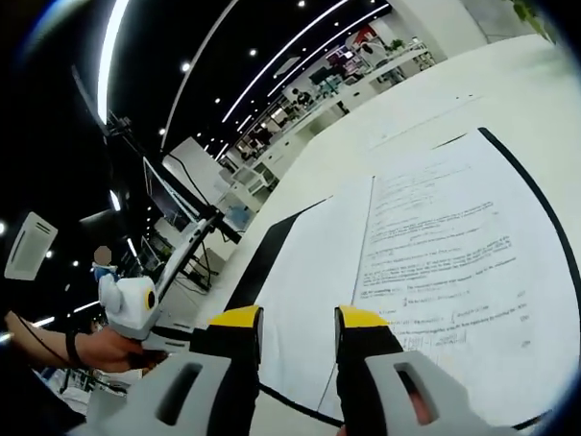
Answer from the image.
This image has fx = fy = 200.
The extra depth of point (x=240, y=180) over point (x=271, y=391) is 126.5 in.
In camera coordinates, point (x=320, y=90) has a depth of 180.3 in.
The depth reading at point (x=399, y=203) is 8.1 in.
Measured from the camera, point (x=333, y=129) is 33.3 in away.
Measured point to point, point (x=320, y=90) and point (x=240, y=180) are 133.7 in apart.
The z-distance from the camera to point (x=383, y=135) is 15.5 in.
